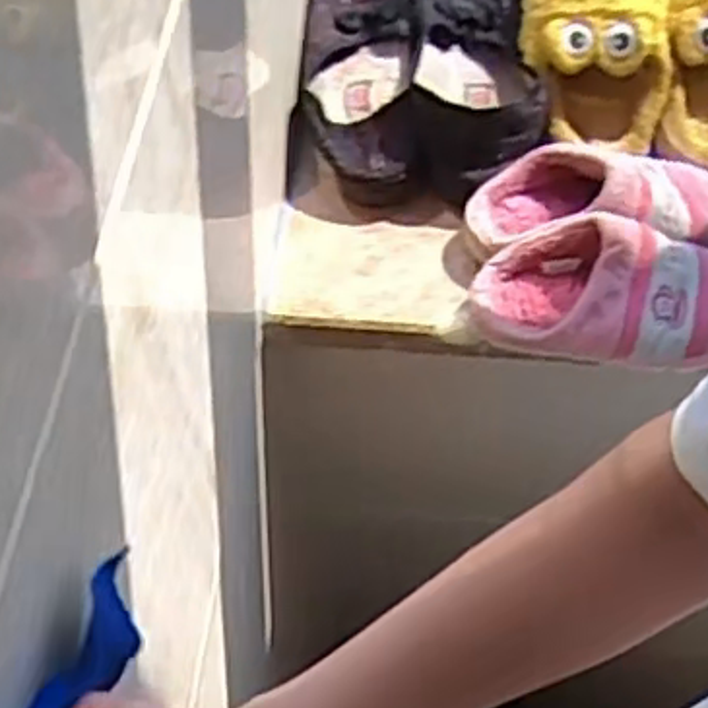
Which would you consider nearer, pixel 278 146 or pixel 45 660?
pixel 45 660

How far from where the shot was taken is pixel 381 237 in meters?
0.79

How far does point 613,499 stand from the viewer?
17.86 inches

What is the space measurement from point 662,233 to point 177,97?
0.34 m

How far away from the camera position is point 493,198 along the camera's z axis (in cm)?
75.3

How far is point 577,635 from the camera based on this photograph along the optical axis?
466mm

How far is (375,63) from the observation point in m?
0.83

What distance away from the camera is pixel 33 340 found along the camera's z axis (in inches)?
14.89

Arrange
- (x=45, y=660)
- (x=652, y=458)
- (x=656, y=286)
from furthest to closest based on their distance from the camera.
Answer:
(x=656, y=286), (x=652, y=458), (x=45, y=660)

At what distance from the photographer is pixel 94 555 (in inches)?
16.18

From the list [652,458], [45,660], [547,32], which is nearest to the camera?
[45,660]

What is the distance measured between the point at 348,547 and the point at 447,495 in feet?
0.34

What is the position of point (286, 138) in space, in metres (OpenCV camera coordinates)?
(-0.049, -0.155, 0.800)

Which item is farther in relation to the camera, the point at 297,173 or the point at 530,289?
the point at 297,173

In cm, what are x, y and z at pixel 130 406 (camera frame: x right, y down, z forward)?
(-9.6, 2.3, 47.4)

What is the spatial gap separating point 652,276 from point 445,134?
17.7 centimetres

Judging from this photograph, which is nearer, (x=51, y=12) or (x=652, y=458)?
(x=652, y=458)

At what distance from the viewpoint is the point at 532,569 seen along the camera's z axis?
470 millimetres

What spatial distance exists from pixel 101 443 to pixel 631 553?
0.22m

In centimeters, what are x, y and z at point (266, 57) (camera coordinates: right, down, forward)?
(-6.6, -22.3, 84.0)

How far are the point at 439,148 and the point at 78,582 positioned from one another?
0.45 meters

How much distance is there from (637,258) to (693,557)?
27.3 cm

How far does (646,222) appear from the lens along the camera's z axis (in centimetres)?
69.9
